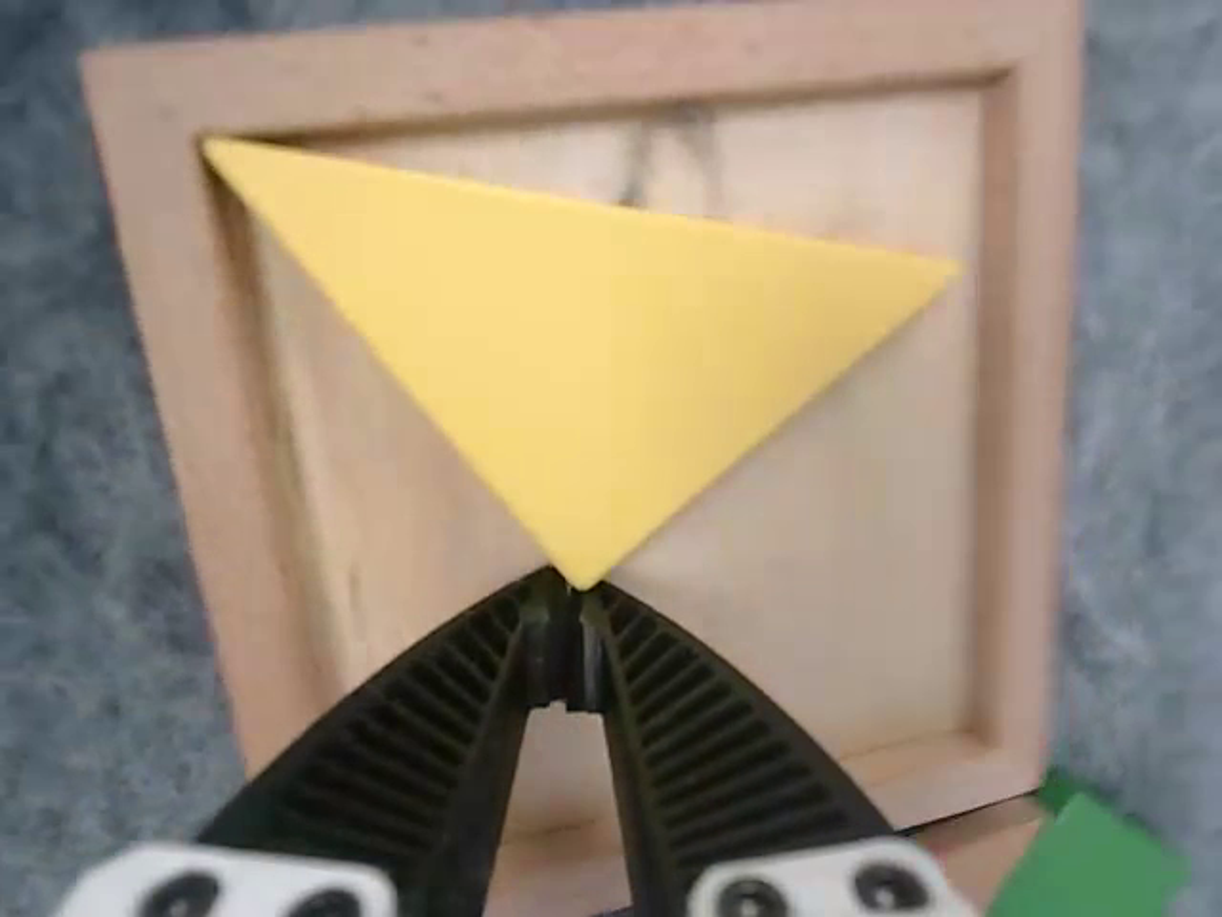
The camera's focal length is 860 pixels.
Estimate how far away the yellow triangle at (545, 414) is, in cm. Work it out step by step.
Real size ≈ 4.4 cm
Opposite edges: (526, 530), (581, 202)
Size in the image = √((581 - 526)² + (530 - 202)²) = 333 px
Depth = focal length · real size / size in the image = 860 · 4.4 / 333 = 11.4 cm
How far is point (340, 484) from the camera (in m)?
0.116
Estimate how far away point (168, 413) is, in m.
0.106
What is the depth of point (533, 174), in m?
0.111
